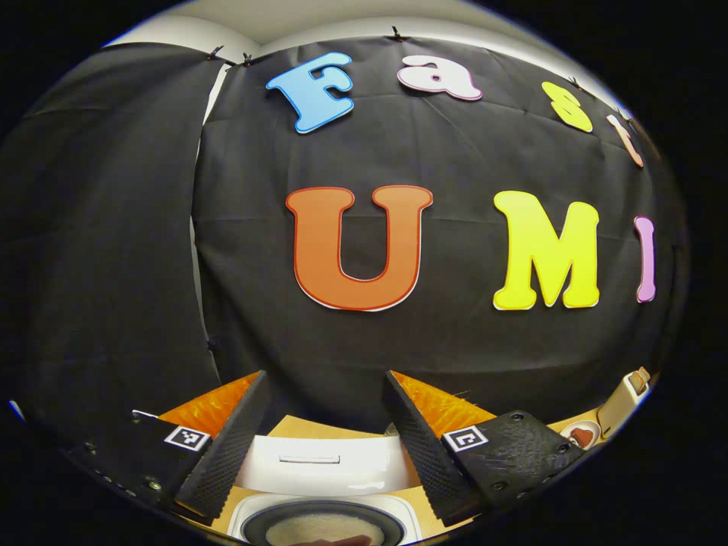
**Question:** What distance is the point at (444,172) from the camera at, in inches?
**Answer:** 17.5

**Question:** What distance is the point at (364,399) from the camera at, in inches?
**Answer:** 19.6

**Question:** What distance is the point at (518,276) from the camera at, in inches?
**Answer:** 17.1

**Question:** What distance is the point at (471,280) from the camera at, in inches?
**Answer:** 18.0

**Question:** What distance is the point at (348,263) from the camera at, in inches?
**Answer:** 19.3

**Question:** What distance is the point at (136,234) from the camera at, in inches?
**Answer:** 13.4

